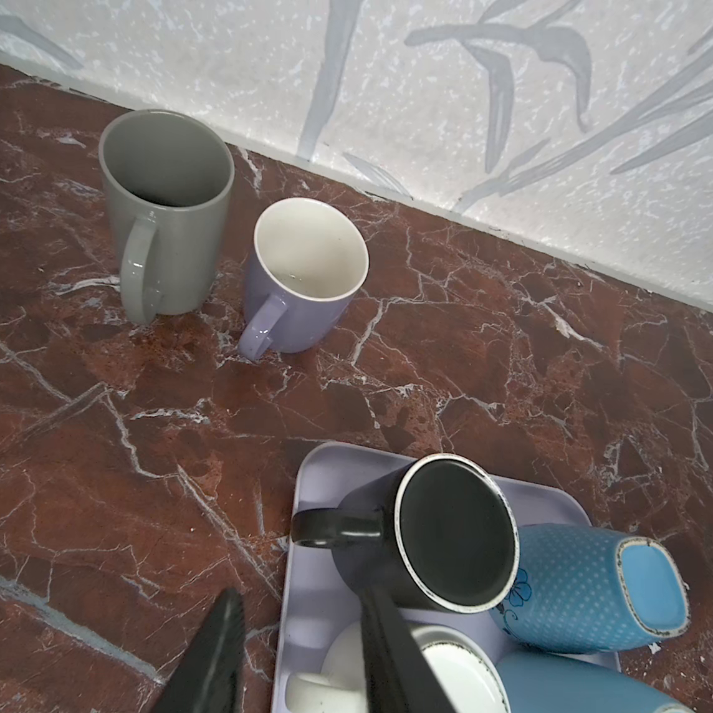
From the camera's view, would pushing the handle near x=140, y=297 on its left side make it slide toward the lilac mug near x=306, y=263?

yes

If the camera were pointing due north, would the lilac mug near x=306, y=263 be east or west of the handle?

east

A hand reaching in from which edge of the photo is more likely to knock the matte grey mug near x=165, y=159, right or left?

left

